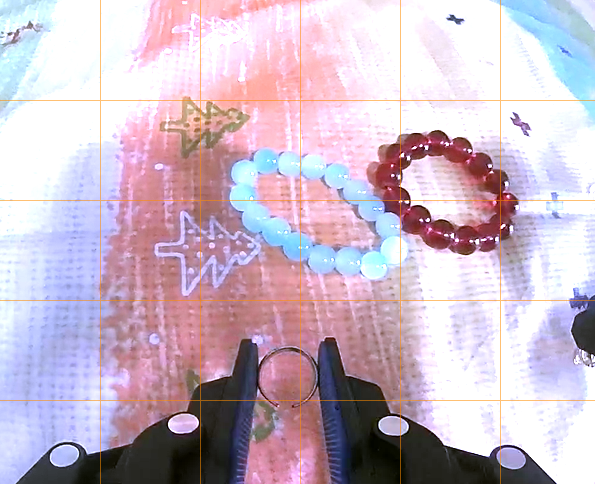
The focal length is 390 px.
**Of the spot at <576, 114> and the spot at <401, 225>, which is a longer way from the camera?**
spot at <576, 114>

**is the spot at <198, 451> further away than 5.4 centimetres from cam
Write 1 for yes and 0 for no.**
1

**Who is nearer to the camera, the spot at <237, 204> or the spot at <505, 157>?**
spot at <237, 204>

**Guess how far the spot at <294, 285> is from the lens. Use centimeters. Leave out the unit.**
15.2

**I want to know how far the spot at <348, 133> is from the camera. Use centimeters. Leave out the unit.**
18.6

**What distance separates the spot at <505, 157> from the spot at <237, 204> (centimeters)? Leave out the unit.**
15.1

